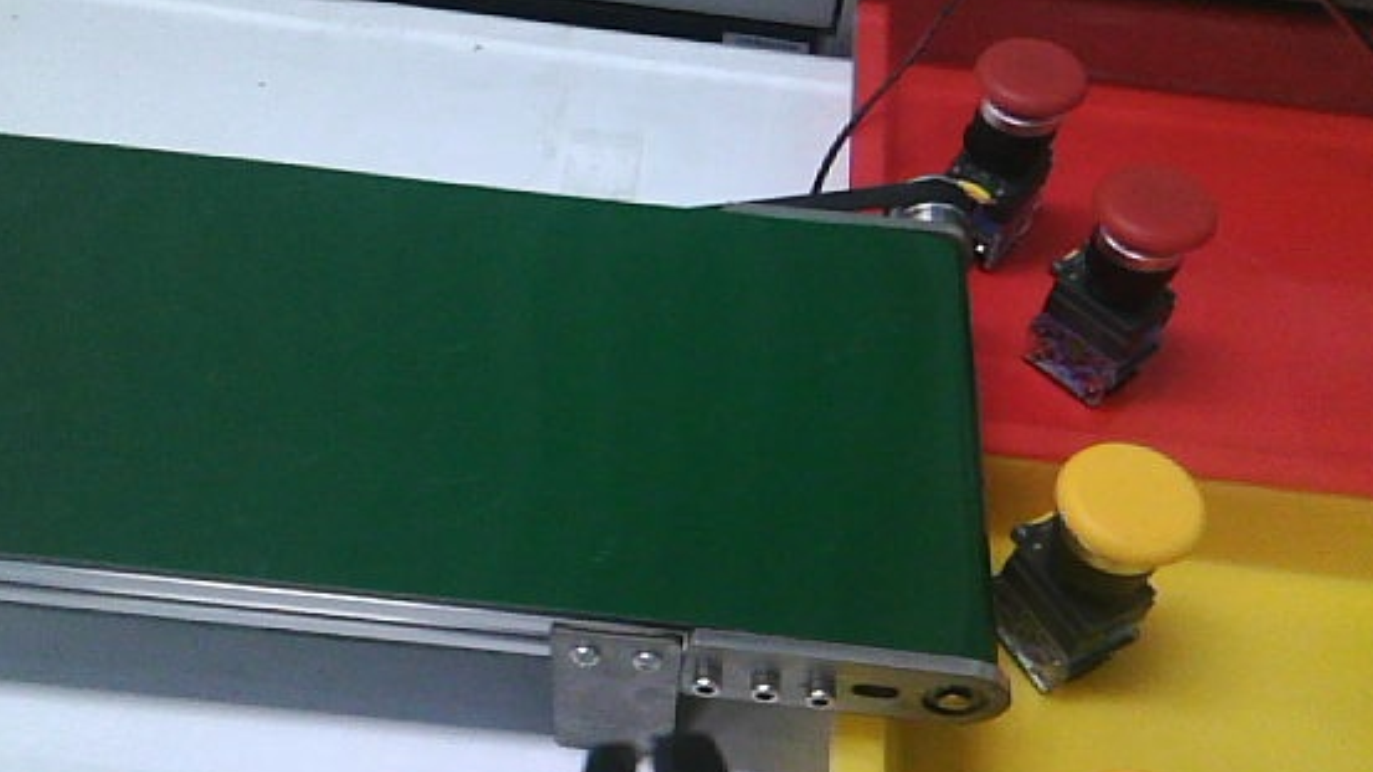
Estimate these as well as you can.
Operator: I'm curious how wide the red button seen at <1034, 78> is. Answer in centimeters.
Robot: 3.5 cm
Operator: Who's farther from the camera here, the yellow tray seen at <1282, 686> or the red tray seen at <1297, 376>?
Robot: That's the red tray.
